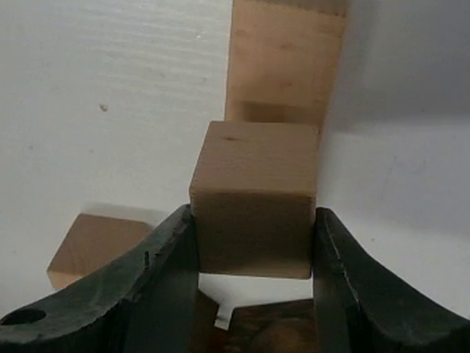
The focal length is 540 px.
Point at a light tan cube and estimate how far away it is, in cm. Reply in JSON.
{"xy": [252, 186], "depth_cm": 12.5}
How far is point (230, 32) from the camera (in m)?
0.144
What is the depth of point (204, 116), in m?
0.181
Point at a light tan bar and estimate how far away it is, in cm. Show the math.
Position in the image: (288, 47)
Edges: (228, 45), (339, 62)
Size in the image = √((339 − 228)² + (62 − 45)²) = 112 px
Physical size ≈ 3.0 cm
Distance from the camera = focal length × physical size / size in the image = 540 × 3.0 / 112 = 14.5 cm
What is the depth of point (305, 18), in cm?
13.8
